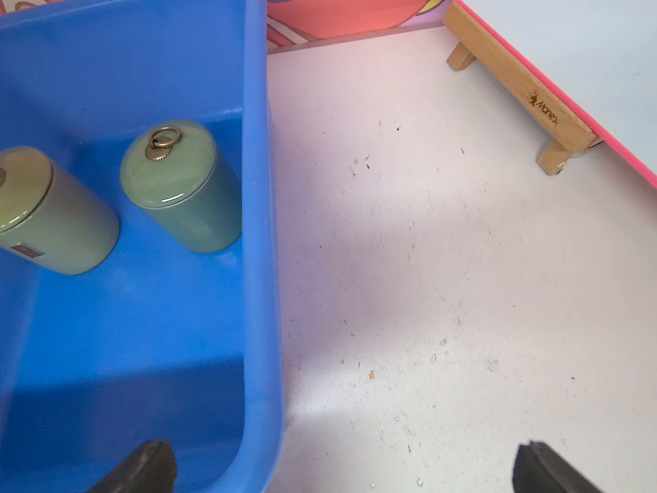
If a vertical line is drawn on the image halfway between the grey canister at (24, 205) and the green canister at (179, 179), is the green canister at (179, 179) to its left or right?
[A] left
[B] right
B
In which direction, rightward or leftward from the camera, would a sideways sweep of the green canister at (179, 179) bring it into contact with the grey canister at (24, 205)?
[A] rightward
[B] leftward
B
